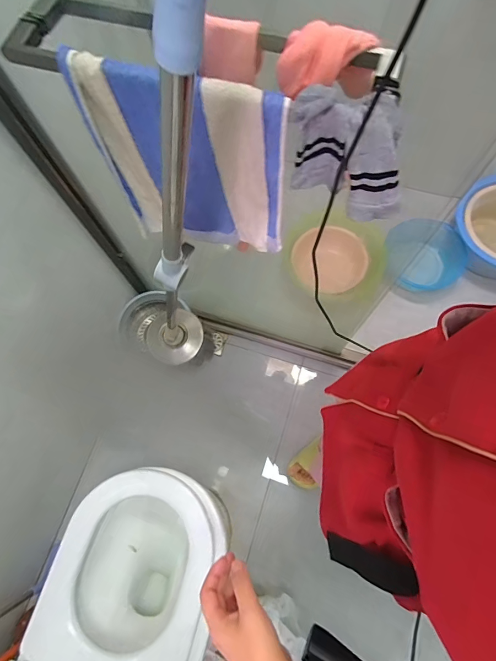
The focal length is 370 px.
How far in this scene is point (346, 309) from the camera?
1.27 meters

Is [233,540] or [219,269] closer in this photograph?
[233,540]

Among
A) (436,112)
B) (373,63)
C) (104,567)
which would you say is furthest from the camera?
(436,112)

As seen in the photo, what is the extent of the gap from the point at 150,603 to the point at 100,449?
0.52 metres

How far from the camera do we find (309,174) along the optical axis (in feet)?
1.43

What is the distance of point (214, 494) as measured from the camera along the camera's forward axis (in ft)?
3.97

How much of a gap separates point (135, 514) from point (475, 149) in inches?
66.05

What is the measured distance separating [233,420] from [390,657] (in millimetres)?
802

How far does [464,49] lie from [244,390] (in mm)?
1242

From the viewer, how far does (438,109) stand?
1262 mm

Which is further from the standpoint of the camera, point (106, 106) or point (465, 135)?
point (465, 135)

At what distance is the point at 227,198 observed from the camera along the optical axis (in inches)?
21.86

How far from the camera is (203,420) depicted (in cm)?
129.3

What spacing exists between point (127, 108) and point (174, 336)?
0.57m

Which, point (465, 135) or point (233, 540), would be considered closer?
point (233, 540)

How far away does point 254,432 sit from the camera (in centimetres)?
130.5

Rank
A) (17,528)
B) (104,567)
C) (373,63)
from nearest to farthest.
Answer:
(373,63)
(104,567)
(17,528)

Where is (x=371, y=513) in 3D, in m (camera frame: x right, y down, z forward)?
(0.126, 0.187, 0.374)

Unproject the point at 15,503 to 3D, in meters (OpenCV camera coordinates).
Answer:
(-0.690, 0.515, 1.087)

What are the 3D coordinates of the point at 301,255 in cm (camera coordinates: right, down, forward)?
(19.1, -26.6, 130.1)

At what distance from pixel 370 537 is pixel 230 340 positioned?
1.01m

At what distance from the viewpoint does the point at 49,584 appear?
2.557 feet

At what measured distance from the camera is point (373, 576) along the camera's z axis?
0.38 m
